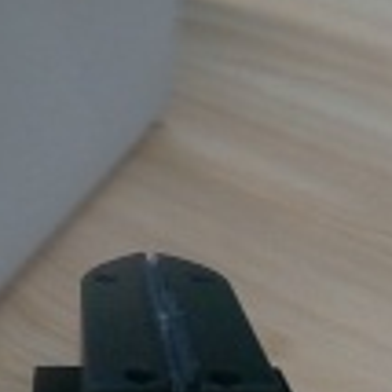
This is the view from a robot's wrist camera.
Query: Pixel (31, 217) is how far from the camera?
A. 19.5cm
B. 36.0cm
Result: A
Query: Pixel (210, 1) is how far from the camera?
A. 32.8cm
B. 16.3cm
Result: A
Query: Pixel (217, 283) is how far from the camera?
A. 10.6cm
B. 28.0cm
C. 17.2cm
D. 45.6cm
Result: A
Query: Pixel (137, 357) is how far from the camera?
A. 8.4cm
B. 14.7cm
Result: A
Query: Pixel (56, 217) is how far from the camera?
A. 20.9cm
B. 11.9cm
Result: A
